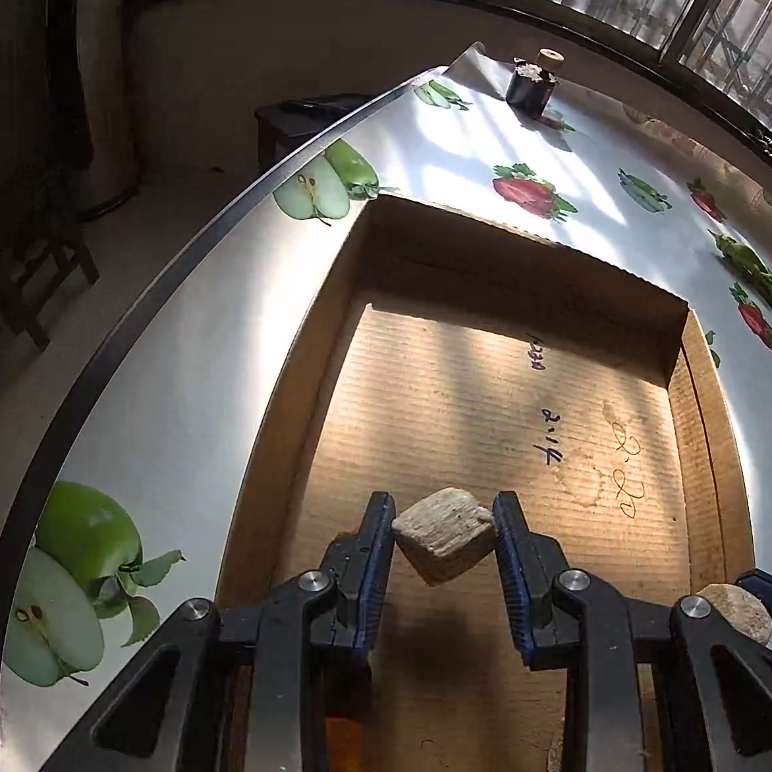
Which object has the greater depth, the shallow cardboard box at (701,415) or the dark cup at (532,87)?
[a] the dark cup
[b] the shallow cardboard box
Answer: [a]
How wide must the gripper open to fit around the pale beige chunk at (446,535)?
[a] 0.017 m
[b] 0.027 m
Answer: [b]
From the camera, how far is the pale beige chunk at (446,535)?
[a] 0.070 m
[b] 0.108 m
[c] 0.029 m
[d] 0.045 m
Answer: [b]
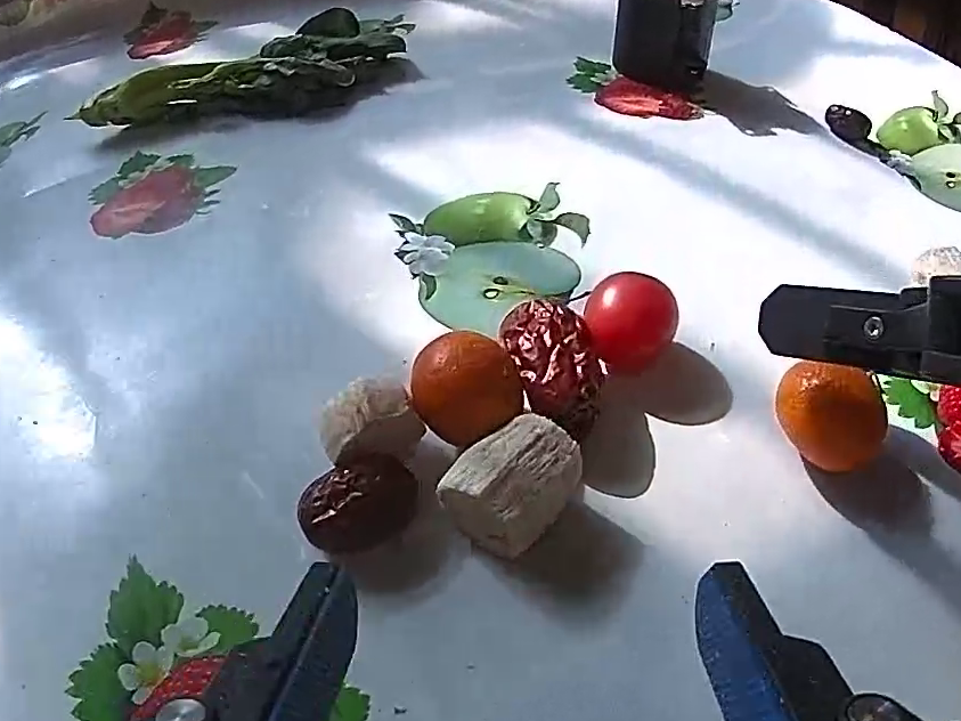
Which object has the greater depth, the red date at (554,356) or the dark date at (357,502)?
[a] the dark date
[b] the red date
Answer: [b]
How wide must the gripper open to fit around the red date at (554,356)?
Answer: 0.024 m
From the camera, how far is the cherry tomato at (629,318)?
[a] 0.211 m
[b] 0.146 m
Answer: [a]
